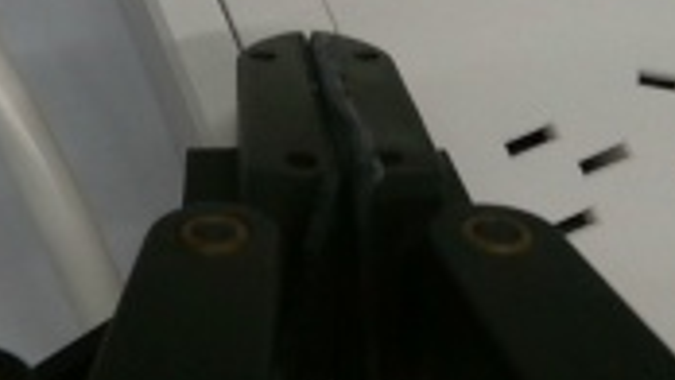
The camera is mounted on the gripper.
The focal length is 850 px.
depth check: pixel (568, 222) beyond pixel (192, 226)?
yes
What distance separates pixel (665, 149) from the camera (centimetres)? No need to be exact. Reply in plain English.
Judging by eye, pixel (665, 149) is 13cm from the camera.
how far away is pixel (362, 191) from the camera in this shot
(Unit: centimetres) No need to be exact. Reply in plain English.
Looking through the camera, pixel (362, 191) is about 8cm away.
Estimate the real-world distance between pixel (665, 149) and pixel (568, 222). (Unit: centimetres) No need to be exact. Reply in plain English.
As the crow flies, pixel (665, 149) to pixel (568, 222) is 2cm.
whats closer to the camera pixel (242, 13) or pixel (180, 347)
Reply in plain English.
Between pixel (242, 13) and pixel (180, 347), the one more in the foreground is pixel (180, 347).
